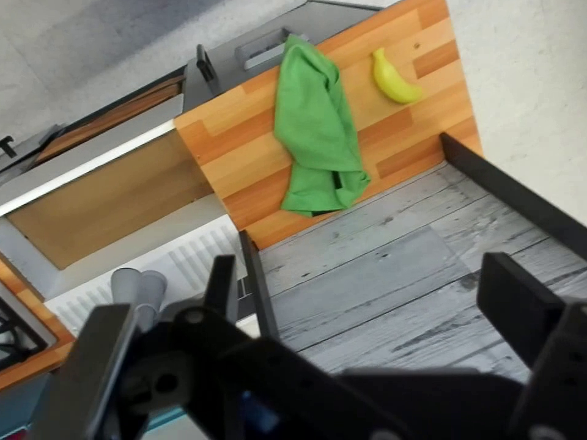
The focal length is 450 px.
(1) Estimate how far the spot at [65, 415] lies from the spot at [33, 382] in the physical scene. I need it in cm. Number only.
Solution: 77.4
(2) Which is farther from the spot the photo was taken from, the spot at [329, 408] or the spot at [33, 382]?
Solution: spot at [33, 382]
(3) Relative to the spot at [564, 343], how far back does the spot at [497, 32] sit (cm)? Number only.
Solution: 107.8
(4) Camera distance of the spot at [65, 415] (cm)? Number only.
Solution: 7.9
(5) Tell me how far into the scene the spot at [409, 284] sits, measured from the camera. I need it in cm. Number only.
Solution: 52.4
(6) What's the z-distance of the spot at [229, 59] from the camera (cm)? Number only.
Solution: 80.6
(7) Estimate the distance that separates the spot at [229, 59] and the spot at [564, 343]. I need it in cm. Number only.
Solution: 79.9
